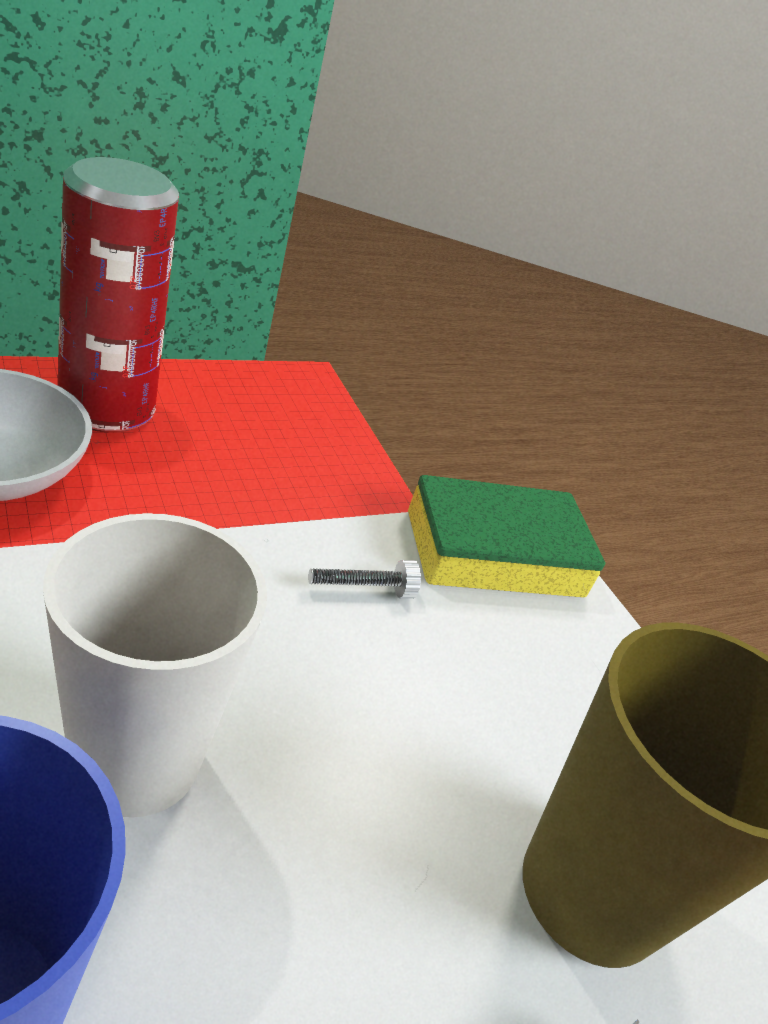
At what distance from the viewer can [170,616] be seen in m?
0.310

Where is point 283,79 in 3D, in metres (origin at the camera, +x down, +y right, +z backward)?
(-0.303, -0.070, -0.598)

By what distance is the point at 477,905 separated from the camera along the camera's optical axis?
1.023 ft

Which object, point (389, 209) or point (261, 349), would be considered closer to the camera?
point (261, 349)

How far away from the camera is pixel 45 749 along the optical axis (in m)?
0.220

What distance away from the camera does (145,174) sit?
0.414 m

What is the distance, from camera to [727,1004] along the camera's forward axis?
30.7 centimetres

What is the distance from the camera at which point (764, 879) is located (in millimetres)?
257

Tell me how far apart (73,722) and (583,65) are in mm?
2735

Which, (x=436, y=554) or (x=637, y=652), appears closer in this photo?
(x=637, y=652)

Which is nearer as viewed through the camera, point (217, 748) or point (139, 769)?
point (139, 769)

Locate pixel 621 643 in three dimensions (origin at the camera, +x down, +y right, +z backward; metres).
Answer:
(0.043, 0.077, -0.277)

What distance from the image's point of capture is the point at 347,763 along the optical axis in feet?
1.130

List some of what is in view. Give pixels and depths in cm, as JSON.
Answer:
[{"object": "bolt", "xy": [398, 579], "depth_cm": 42.0}, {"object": "can", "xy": [114, 287], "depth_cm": 41.3}]

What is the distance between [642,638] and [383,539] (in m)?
0.197

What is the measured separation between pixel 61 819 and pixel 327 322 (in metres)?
2.025

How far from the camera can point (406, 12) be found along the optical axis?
2.499m

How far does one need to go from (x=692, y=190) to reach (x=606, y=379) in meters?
0.828
